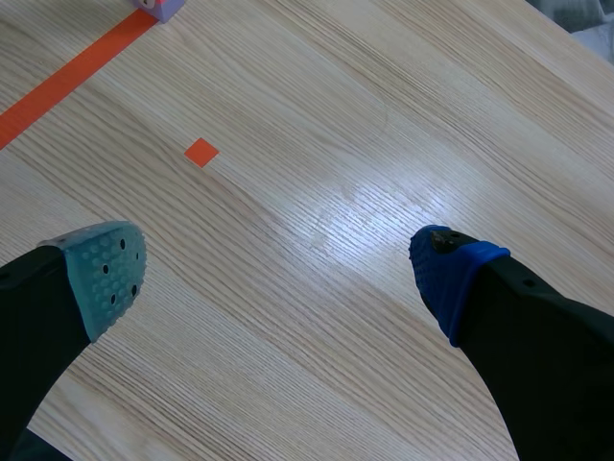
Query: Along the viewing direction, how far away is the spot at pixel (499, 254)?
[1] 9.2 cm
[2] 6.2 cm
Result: 1
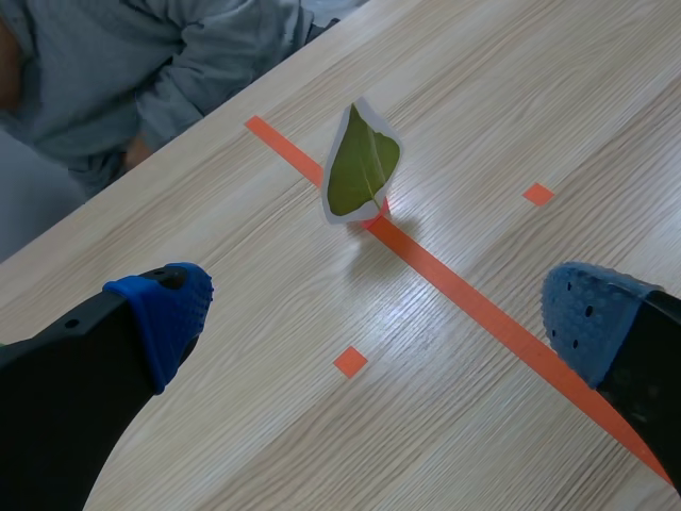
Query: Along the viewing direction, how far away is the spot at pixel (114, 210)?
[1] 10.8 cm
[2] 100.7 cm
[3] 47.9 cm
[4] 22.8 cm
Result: 3
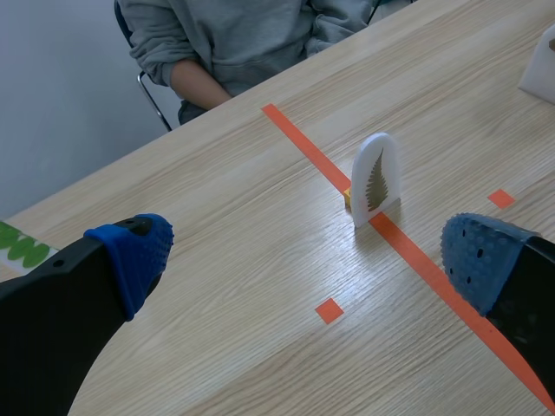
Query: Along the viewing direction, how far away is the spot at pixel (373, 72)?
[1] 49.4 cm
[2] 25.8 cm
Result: 1
